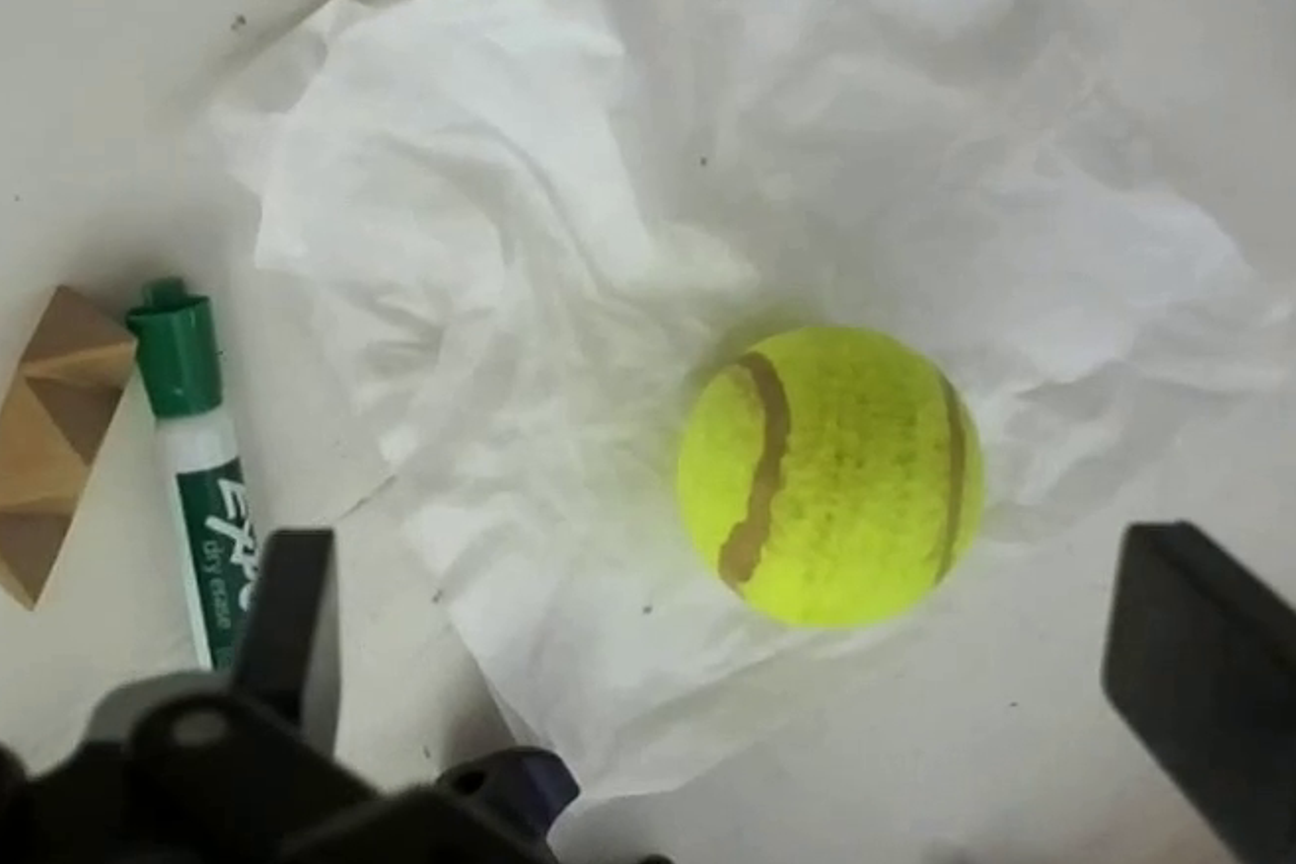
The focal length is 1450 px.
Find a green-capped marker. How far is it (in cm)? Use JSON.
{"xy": [208, 515], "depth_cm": 30.5}
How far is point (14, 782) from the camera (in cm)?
10.7
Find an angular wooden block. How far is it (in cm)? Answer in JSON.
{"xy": [42, 454], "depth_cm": 29.5}
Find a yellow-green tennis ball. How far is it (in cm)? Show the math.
Position in the image: (831, 476)
Edge pixels: (675, 478), (981, 478)
Size in the image = 981 - 675 = 306 px
Actual size ≈ 6.0 cm
Distance = focal length × actual size / size in the image = 1450 × 6.0 / 306 = 28.4 cm
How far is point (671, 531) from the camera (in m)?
0.330
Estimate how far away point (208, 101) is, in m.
0.301
